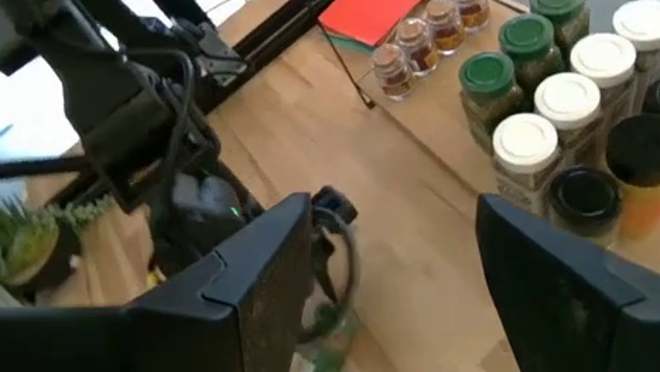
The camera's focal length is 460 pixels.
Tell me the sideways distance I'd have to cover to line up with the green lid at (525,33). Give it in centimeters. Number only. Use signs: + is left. -13.3
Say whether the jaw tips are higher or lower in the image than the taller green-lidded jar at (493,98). lower
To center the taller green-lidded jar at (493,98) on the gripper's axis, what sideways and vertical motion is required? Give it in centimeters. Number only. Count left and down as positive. [-10.4, 5.0]
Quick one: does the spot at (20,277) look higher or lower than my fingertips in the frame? lower
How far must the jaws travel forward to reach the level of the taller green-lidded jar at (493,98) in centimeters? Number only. 26.7
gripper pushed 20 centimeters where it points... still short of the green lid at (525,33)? yes
